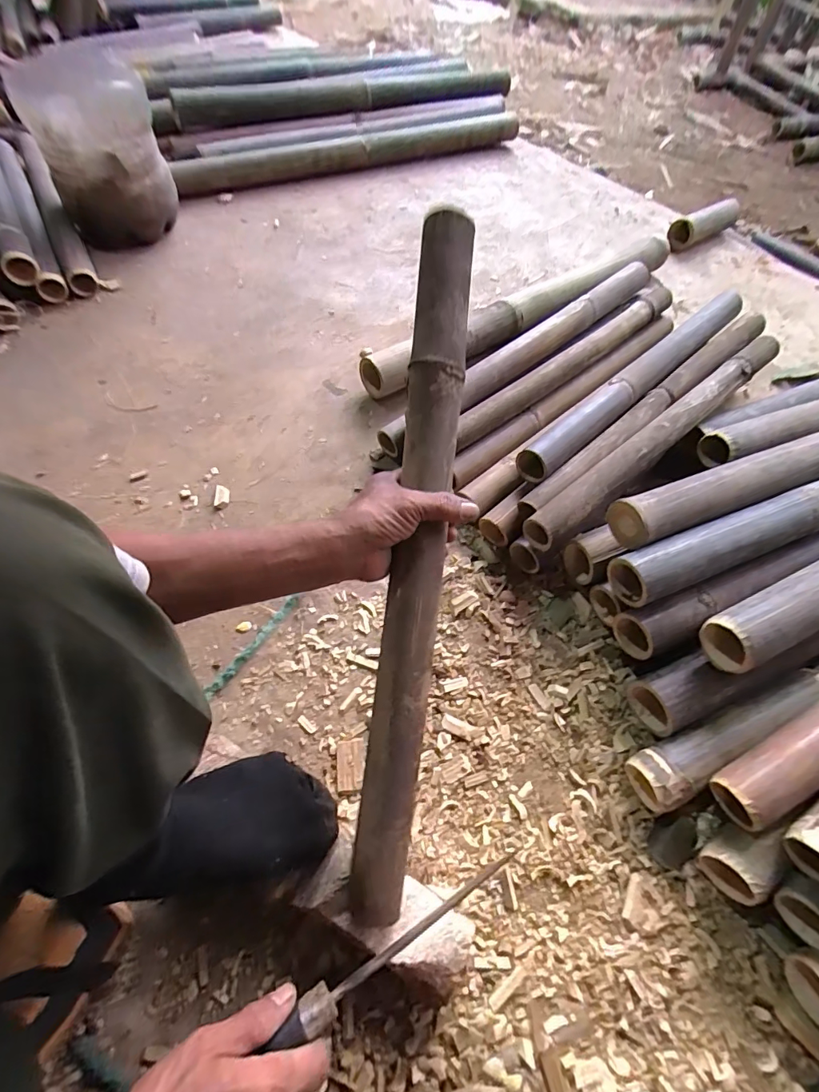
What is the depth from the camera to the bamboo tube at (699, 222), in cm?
127.5
